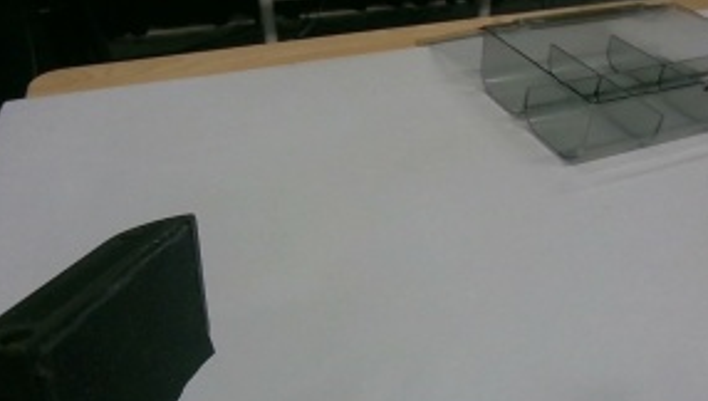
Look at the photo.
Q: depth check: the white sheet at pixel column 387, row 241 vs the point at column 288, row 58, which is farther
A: the point at column 288, row 58
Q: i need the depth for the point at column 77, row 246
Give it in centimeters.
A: about 28.5cm
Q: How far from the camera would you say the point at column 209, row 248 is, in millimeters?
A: about 279mm
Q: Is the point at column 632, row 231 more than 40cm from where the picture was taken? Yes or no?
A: no
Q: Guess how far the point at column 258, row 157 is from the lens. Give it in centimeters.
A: about 34.3cm
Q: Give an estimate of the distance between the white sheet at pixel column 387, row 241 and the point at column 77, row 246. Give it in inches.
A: about 6.1in
